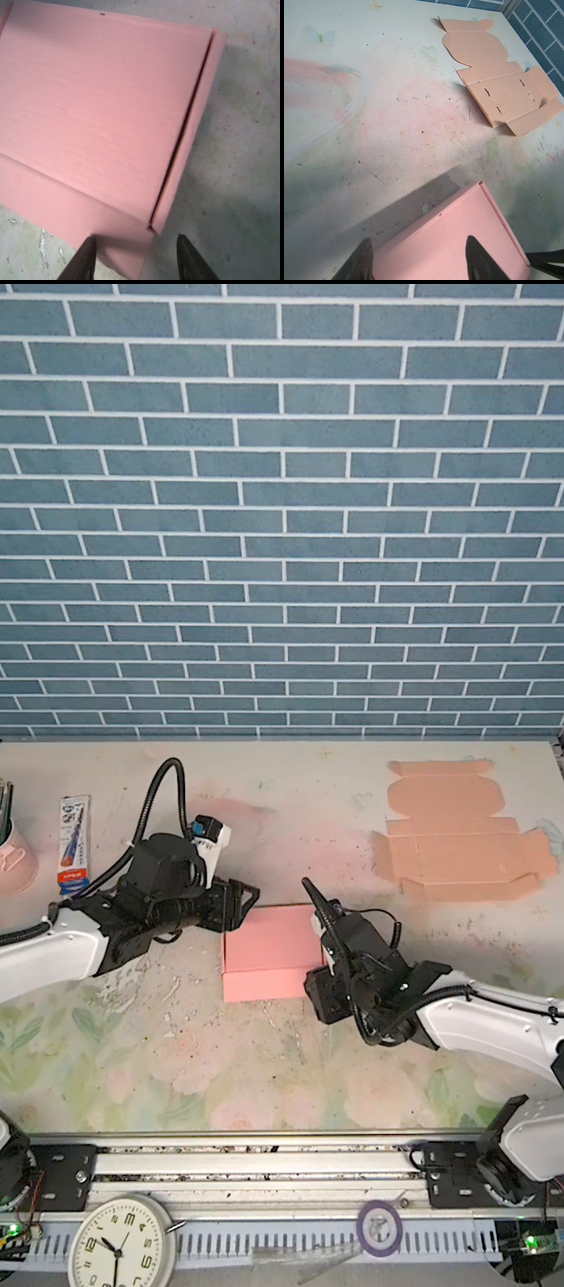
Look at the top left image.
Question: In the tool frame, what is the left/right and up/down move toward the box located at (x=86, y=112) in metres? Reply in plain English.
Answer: 0.026 m left and 0.063 m up in the gripper's own frame.

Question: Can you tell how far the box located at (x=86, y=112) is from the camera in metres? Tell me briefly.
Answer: Approximately 0.095 m.

